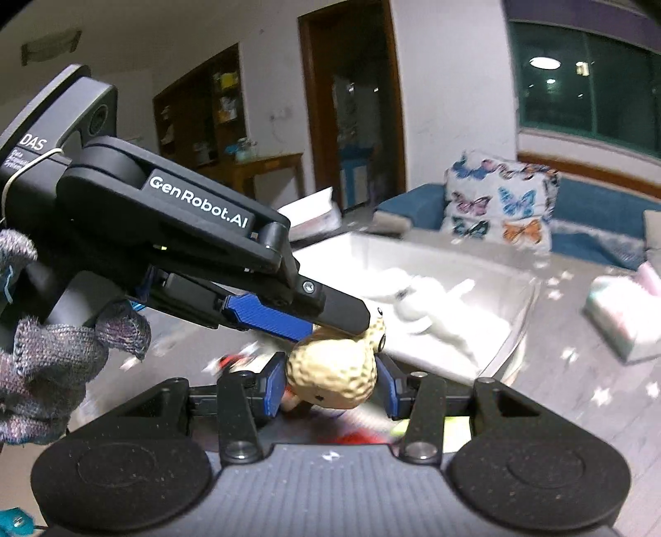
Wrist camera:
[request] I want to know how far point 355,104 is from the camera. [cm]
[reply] 348.9 cm
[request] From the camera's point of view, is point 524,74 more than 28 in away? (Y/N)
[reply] Y
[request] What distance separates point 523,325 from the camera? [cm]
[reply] 21.4 cm
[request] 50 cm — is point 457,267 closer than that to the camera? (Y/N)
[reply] Y
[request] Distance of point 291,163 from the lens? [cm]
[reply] 243.1 cm
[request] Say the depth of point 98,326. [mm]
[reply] 102 mm
